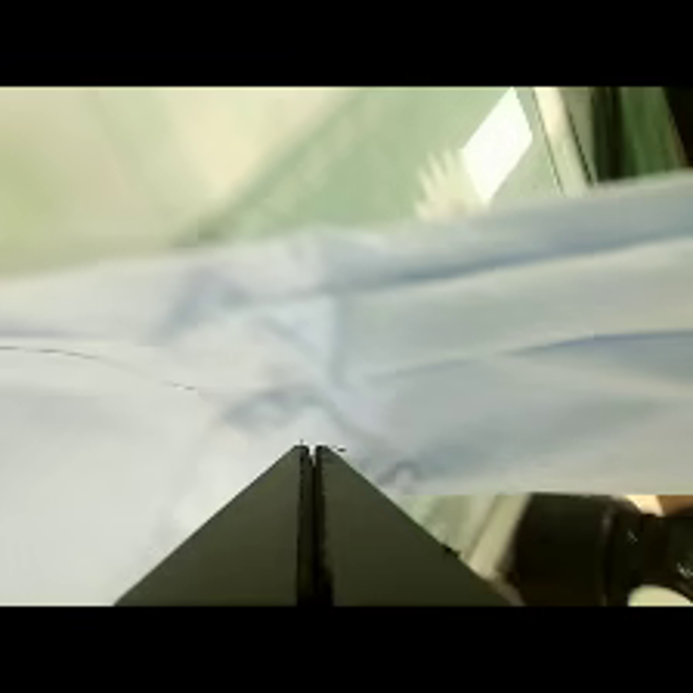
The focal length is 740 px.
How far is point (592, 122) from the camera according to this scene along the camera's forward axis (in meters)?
0.732

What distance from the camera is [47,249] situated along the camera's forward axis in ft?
1.021

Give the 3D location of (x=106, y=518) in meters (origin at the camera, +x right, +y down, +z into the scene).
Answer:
(-0.099, 0.073, 0.341)

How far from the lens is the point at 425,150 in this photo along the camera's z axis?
51.7 cm

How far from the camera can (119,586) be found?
345mm

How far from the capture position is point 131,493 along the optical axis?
35.0 cm

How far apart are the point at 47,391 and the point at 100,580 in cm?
9.1

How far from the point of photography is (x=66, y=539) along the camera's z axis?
327 millimetres

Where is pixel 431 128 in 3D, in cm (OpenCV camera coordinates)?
(7.6, -16.2, 52.3)

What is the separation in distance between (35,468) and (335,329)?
7.31 inches

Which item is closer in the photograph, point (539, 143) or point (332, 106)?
point (332, 106)

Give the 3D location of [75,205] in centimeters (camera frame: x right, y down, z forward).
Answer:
(-10.6, -6.6, 31.9)

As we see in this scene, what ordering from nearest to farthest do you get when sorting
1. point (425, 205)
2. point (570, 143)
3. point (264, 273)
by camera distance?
point (264, 273) → point (425, 205) → point (570, 143)

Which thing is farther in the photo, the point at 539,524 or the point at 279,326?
the point at 539,524

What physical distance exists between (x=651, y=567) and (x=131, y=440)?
0.407 metres

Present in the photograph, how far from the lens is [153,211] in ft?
1.146

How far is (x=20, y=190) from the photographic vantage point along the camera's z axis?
0.982 ft

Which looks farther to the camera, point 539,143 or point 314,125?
point 539,143

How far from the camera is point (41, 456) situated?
1.035 ft

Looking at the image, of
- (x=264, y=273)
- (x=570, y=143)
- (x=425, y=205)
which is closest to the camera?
(x=264, y=273)

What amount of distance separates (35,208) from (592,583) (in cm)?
46.2

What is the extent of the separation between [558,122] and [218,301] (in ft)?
1.445

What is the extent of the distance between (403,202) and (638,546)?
31.0 cm
